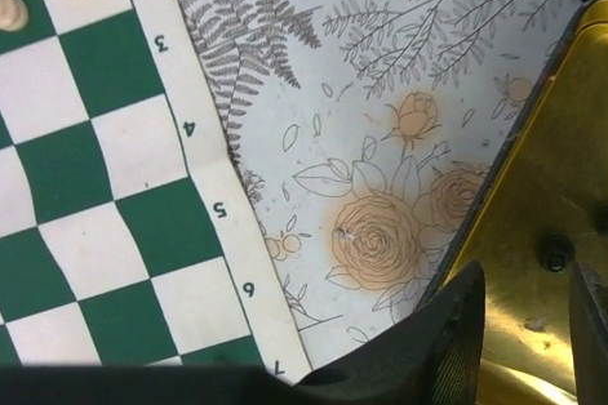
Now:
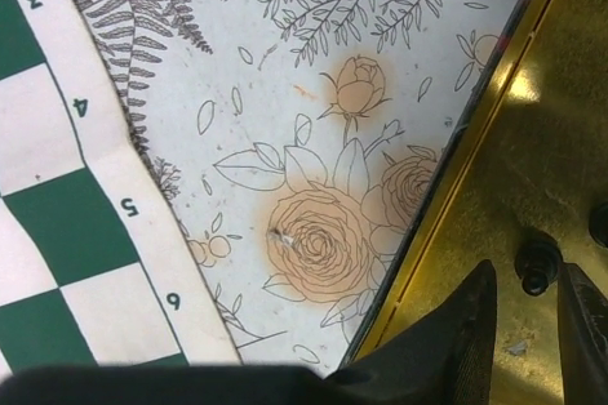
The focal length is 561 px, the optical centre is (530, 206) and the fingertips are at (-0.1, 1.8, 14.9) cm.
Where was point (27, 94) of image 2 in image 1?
[145, 118]
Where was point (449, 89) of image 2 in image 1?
[487, 118]
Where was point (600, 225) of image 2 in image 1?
[604, 221]
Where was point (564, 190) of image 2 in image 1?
[576, 196]
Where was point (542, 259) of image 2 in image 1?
[559, 247]
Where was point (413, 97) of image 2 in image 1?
[459, 124]
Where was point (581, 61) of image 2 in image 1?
[589, 98]
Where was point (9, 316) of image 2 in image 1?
[103, 304]
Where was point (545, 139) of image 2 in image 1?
[561, 157]
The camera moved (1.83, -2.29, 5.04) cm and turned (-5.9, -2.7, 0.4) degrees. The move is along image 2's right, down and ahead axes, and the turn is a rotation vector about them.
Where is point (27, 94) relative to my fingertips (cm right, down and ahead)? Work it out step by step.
Match in image 1: (145, 118)
Lens distortion: small
Corrected for the turn = (145, 118) rotated by (5.9, 2.7, -0.4) degrees = (174, 64)
Parallax in x = 174 - 27 = 147 px
Pixels from centre = 174 - 530 = -356 px
Depth = (focal length * move right - pixels from centre * move ahead) / parallax = (561 * 1.83 - (-356) * 5.04) / 147 = (1026.63 - (-1794.24)) / 147 = 2820.87 / 147 = 19.2 cm
Right of the camera: about -17.5 cm
Down from the camera: about -3.9 cm
Offset = (right, down, depth) - fingertips = (-17.5, -3.9, 19.2) - (-0.1, 1.8, 14.9) = (-17.4, -5.7, 4.3) cm
If I closed now, would that point be between the fingertips? no
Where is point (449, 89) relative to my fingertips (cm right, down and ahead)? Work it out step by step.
Match in image 1: (487, 118)
Lens distortion: small
Corrected for the turn = (487, 118) rotated by (5.9, 2.7, -0.4) degrees = (512, 58)
Parallax in x = 512 - 449 = 63 px
Pixels from centre = 512 - 530 = -18 px
Depth = (focal length * move right - pixels from centre * move ahead) / parallax = (561 * 1.83 - (-18) * 5.04) / 63 = (1026.63 - (-90.72)) / 63 = 1117.35 / 63 = 17.7 cm
Right of the camera = (x - centre x) * depth / focal length = (449 - 530) * 17.7 / 561 = -2.6 cm
Down from the camera = (y - centre y) * depth / focal length = (89 - 206) * 17.7 / 561 = -3.7 cm
Offset = (right, down, depth) - fingertips = (-2.6, -3.7, 17.7) - (-0.1, 1.8, 14.9) = (-2.5, -5.5, 2.8) cm
If I closed now, would that point be between the fingertips? no
